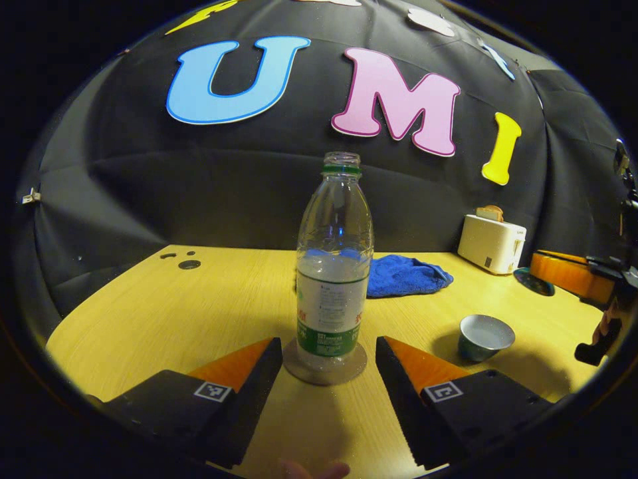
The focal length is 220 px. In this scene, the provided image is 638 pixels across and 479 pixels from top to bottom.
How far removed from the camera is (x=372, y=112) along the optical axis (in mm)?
397

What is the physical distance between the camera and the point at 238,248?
53.5 centimetres

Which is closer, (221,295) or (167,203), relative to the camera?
(221,295)

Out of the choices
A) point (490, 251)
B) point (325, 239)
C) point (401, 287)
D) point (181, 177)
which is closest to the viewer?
point (325, 239)

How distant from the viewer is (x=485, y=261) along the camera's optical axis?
0.504 meters

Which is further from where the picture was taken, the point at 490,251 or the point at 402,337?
the point at 490,251

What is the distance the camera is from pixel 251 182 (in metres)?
0.451

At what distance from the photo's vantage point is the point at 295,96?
362 mm

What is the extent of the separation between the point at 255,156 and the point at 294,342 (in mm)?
409

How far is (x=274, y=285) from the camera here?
38.1 centimetres

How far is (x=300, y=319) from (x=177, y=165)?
48.3 centimetres

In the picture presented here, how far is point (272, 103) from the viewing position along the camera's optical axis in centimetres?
35.9

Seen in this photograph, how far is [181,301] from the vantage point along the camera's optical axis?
0.281 meters

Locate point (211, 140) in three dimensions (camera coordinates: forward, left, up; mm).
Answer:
(388, 241, 250)

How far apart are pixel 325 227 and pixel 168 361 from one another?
241mm

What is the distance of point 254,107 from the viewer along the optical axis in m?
0.357

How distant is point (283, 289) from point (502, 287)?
0.542 metres

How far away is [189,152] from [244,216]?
229mm

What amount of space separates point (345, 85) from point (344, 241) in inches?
17.69

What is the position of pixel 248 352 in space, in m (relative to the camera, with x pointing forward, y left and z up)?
(0.116, 0.046, -0.083)

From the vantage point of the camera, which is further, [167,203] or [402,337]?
[167,203]

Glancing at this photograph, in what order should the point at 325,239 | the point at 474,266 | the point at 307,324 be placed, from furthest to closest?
the point at 474,266, the point at 307,324, the point at 325,239

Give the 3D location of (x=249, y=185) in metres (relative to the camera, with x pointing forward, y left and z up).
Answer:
(0.455, 0.157, 0.137)
